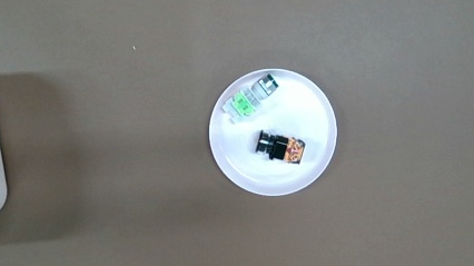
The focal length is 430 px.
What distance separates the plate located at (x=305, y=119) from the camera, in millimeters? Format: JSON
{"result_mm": 637}

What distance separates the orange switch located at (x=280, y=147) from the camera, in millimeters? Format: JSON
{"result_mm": 621}

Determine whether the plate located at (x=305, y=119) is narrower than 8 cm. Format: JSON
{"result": false}

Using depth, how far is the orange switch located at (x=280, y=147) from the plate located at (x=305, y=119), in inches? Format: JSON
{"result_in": 2.3}

